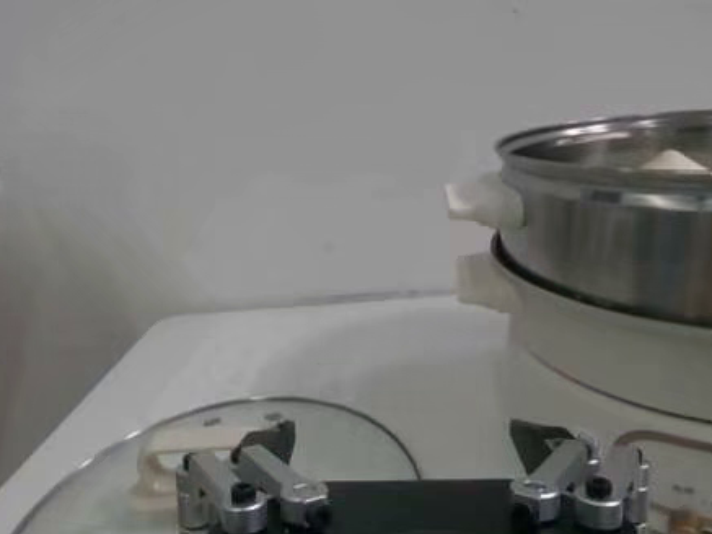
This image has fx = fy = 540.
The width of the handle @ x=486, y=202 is 4.7 centimetres.
